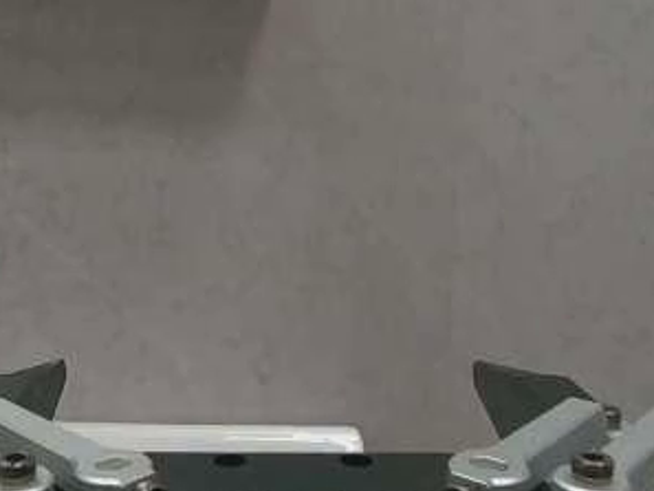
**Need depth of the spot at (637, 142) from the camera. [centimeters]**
About 70.8 centimeters.

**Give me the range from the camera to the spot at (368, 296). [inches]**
About 26.1 inches.

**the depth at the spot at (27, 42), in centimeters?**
About 58.4 centimeters.

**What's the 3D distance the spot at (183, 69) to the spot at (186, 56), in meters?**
About 0.011 meters.

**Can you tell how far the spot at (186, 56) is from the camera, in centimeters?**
About 61.5 centimeters.

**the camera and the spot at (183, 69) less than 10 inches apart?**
No.

